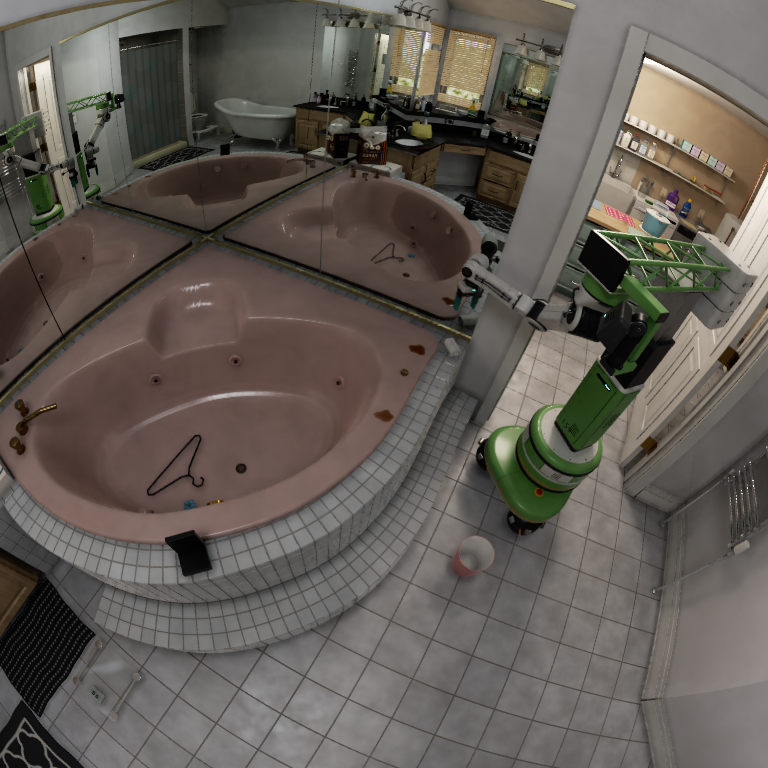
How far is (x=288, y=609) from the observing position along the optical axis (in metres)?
1.339

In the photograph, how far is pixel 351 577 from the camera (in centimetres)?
146.2

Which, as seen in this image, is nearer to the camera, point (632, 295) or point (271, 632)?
point (632, 295)

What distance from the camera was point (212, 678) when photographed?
4.056ft

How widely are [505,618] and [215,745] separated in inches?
55.72

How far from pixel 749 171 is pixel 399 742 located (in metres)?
6.395

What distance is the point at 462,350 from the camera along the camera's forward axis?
1.888m

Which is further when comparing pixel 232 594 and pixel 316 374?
pixel 316 374

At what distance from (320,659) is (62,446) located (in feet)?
4.908

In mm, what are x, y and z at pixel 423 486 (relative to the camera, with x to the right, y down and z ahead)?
(181, 470, 1776)

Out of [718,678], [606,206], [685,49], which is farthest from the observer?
[606,206]

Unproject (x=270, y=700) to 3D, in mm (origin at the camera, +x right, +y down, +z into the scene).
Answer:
(-466, 1300, 1222)

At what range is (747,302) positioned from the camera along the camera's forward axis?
50.92 inches

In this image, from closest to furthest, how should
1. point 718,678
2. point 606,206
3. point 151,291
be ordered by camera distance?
point 718,678 → point 151,291 → point 606,206

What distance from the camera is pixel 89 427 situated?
160.3 cm

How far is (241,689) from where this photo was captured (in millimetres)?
1231

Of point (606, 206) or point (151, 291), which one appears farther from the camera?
point (606, 206)

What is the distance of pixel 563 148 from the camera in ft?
3.756

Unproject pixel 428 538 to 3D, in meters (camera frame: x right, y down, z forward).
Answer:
(0.215, 0.746, 1.811)

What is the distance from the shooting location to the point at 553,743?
3.766 ft

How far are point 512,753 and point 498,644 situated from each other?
0.554 metres

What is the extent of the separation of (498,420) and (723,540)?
4.969 feet

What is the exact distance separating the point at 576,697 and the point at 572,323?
67.28 inches
